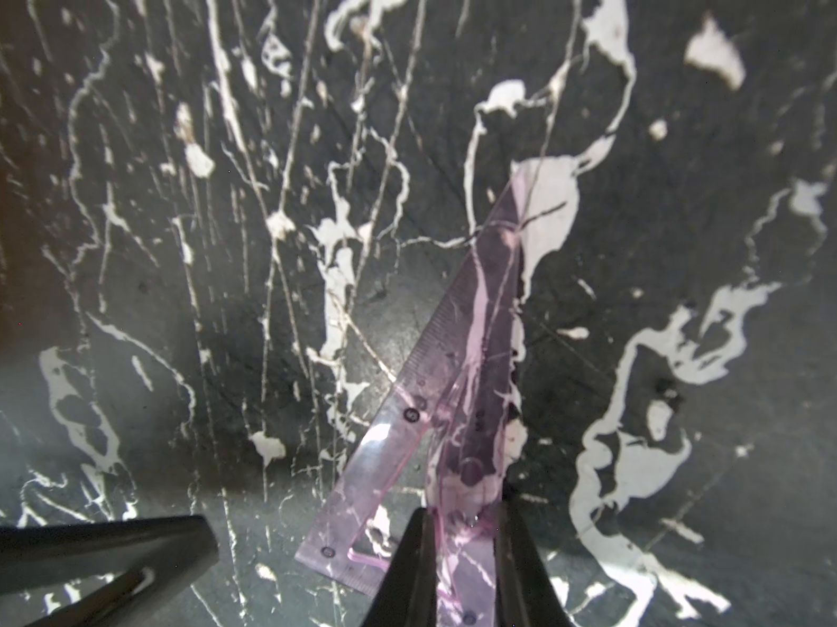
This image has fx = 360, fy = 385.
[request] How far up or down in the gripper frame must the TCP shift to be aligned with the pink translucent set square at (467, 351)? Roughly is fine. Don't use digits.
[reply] Five centimetres up
